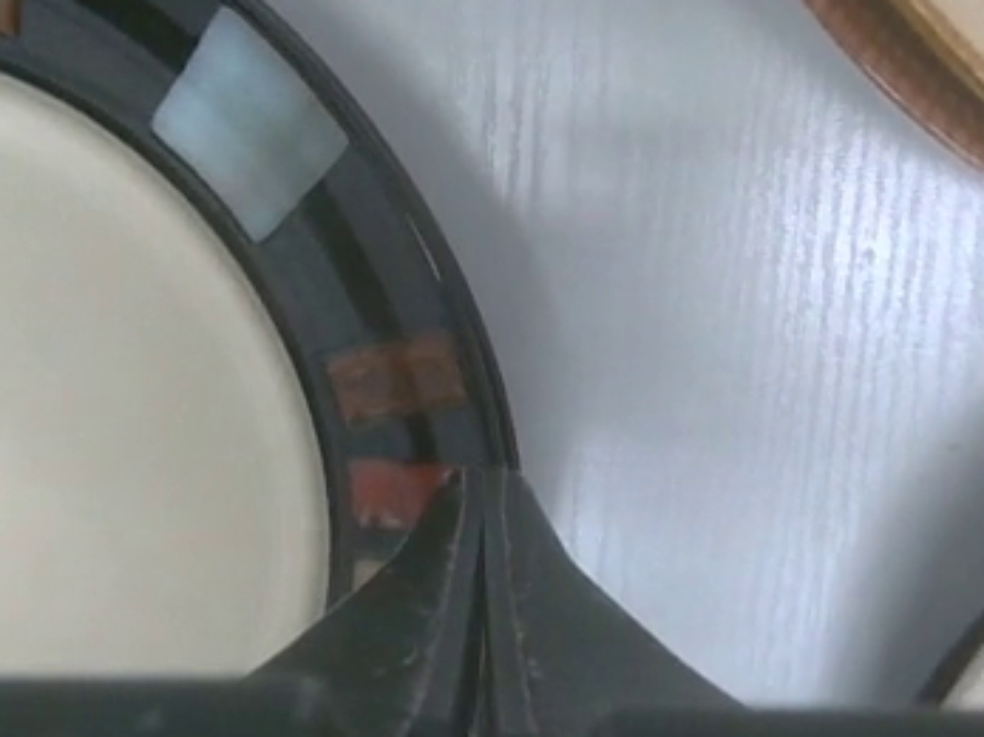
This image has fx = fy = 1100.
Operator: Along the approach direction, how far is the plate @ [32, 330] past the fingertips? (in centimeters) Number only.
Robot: 4.2
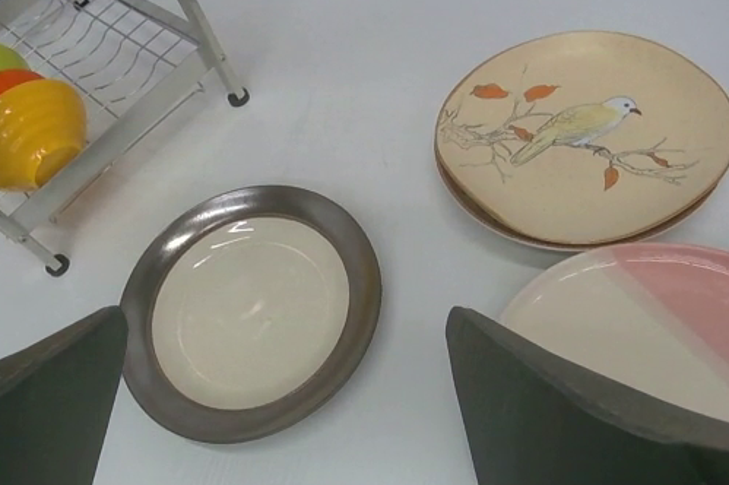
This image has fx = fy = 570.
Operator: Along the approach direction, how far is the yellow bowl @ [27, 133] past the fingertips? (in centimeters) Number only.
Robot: 31.3
